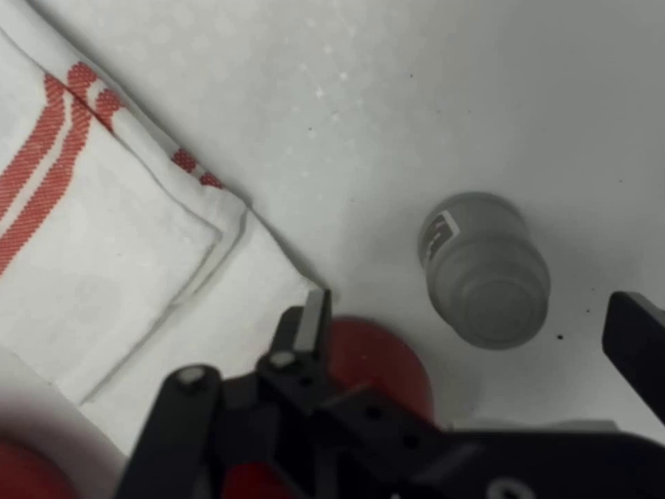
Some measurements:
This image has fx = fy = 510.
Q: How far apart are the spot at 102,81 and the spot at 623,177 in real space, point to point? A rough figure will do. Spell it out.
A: Twenty-one centimetres.
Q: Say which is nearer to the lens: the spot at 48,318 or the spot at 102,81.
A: The spot at 102,81.
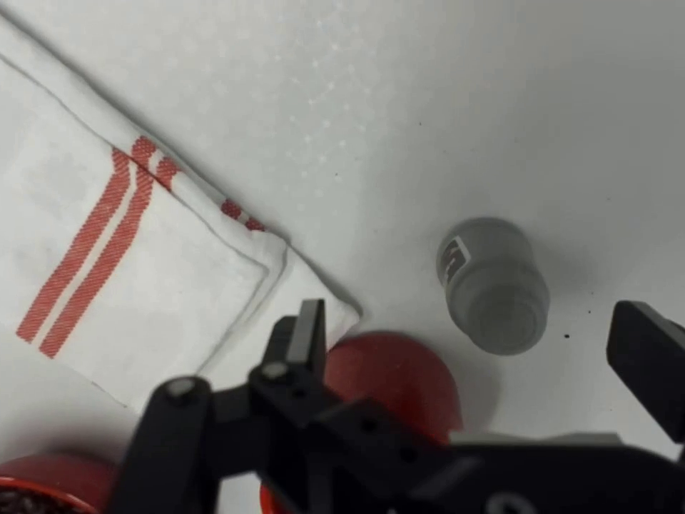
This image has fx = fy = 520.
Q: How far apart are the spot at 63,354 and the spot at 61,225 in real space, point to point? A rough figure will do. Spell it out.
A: Eight centimetres.
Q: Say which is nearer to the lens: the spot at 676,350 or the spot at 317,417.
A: The spot at 317,417.
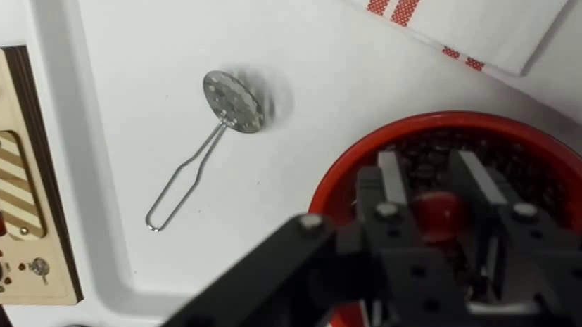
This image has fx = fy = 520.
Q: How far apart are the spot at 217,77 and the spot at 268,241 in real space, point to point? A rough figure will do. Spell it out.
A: Twenty-two centimetres.
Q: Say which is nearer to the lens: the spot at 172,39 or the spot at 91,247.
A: The spot at 172,39.
